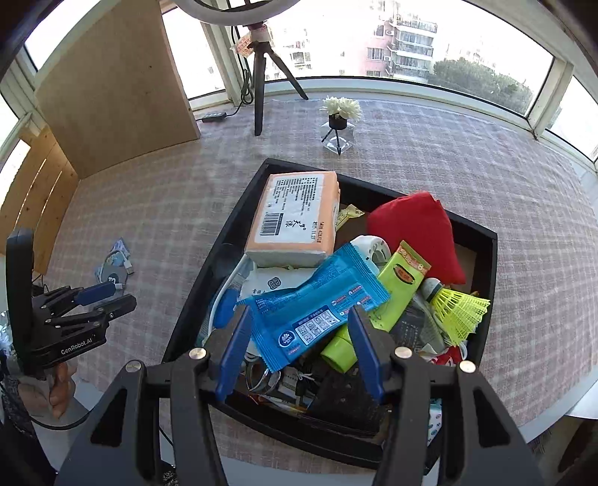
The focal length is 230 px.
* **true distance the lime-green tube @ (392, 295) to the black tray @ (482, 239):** 17.4 cm
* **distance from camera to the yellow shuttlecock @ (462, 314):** 17.8 cm
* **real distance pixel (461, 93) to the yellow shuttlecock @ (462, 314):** 58.0 cm
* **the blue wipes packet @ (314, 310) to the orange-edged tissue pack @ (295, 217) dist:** 9.4 cm
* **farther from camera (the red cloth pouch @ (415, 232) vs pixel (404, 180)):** Pixel (404, 180)
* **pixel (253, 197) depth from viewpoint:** 30.4 cm
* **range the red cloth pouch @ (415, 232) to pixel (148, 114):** 55.7 cm
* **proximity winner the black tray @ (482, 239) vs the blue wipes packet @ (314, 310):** The blue wipes packet
